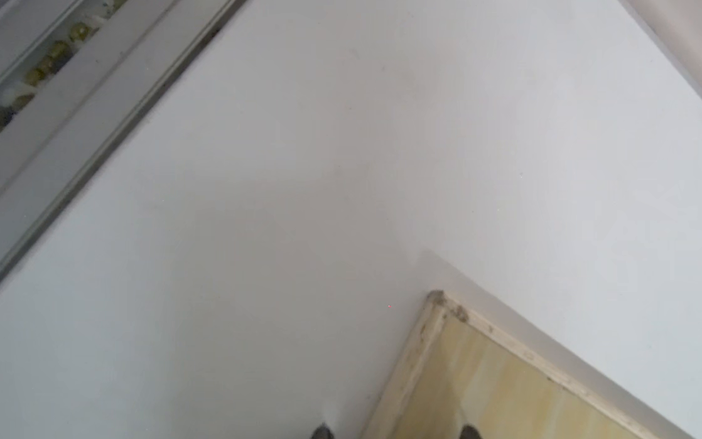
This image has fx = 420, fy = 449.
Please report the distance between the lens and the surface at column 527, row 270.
12.0 centimetres
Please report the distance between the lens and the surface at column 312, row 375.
10.2 centimetres
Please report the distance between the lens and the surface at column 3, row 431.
8.7 centimetres
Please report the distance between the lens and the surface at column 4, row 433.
8.7 centimetres
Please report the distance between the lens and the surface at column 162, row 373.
9.4 centimetres
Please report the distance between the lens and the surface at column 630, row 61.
13.6 centimetres
